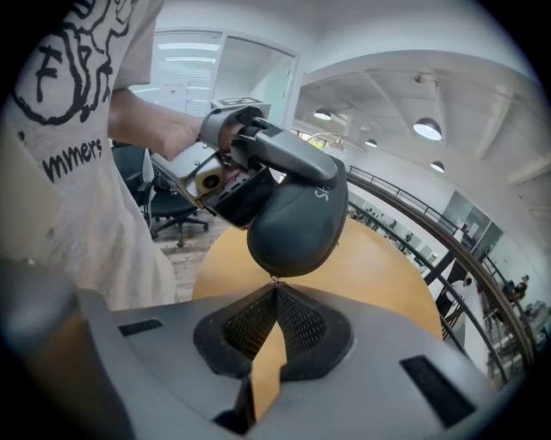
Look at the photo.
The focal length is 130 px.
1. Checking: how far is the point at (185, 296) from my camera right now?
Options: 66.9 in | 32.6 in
32.6 in
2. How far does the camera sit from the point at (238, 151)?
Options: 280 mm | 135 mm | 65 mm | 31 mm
135 mm
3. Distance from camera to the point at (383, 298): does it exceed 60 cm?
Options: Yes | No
No
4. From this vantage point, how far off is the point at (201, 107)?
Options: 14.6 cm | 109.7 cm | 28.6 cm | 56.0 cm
109.7 cm
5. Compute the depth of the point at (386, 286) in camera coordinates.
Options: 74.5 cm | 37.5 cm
37.5 cm
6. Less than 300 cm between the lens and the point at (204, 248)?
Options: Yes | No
Yes
